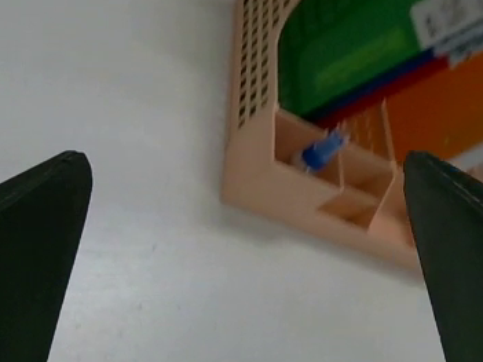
The distance from the fingertips to the small bottle seen at x=313, y=157 is 36.0 cm.
The lateral correction needed for the peach file rack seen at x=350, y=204 is to the right.
The off-center distance of the white label seen at x=463, y=2 from the gripper centerline is 17.6 cm to the right.
